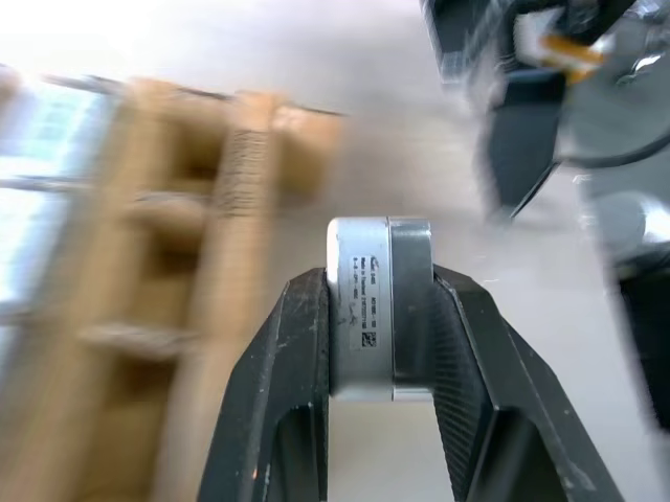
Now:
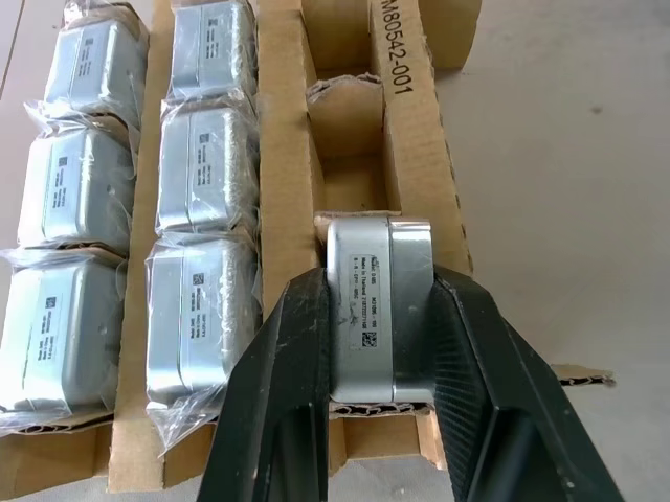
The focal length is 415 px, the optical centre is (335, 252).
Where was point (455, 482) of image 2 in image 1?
on the gripper
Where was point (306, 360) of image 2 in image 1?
on the gripper
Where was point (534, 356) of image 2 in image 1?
on the gripper
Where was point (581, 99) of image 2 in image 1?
hidden
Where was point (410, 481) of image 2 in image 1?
out of view
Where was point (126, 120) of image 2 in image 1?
out of view
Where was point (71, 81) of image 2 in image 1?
out of view
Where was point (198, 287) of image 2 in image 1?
out of view
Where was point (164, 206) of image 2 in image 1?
out of view
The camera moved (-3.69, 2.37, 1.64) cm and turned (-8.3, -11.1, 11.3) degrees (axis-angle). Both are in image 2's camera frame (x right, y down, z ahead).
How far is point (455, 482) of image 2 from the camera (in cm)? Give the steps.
Same point in image 1: it moves with the camera, so can't triangulate
Depth ≈ 7.0 cm
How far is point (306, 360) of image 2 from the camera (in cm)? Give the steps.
Same point in image 1: it moves with the camera, so can't triangulate
Depth ≈ 6.5 cm
